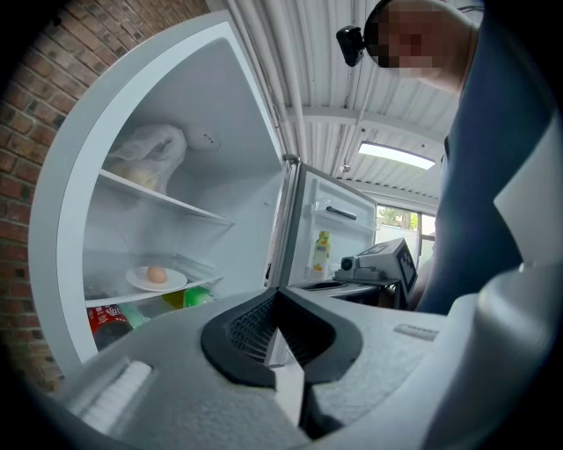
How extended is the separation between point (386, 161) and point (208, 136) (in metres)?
2.73

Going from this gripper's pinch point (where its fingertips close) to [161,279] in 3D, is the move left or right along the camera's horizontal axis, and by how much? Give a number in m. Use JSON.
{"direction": "left", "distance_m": 0.279}

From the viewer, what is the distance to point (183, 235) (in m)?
0.51

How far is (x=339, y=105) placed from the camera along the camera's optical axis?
1.24 metres

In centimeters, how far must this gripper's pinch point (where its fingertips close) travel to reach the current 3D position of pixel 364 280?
9.7

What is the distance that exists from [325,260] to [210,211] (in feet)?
1.52

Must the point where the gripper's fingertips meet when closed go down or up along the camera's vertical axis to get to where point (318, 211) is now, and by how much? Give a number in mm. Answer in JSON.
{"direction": "up", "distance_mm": 97}

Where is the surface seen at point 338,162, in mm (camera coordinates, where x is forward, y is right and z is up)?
(2255, 1080, 1174)

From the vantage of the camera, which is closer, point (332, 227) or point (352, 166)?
point (332, 227)

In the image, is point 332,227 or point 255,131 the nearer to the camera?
point 255,131

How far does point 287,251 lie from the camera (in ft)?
1.37

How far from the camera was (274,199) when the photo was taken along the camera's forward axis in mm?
458

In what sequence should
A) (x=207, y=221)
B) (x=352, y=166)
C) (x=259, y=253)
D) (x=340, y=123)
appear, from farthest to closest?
(x=352, y=166) > (x=340, y=123) > (x=207, y=221) > (x=259, y=253)

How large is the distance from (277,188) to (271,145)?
6.08 inches

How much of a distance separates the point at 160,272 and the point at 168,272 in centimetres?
8.7

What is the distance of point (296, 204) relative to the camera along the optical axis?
0.44 m

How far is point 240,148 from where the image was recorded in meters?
0.36

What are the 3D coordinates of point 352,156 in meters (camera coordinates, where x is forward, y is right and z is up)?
(1.961, 1.218, 1.169)

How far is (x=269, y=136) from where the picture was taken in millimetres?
309

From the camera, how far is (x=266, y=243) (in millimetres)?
438

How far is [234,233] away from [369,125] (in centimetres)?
187.9

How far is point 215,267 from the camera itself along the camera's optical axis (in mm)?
457

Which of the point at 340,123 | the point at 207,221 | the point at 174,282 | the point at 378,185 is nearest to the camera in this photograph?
the point at 174,282

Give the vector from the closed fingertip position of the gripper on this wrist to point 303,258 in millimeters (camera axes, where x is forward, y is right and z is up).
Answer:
(306, 66, -58)

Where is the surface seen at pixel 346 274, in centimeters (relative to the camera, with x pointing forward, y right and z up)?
(16.9, 9.2, -7.1)

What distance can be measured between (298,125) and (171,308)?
1.86 meters

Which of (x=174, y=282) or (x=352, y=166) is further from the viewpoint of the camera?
(x=352, y=166)
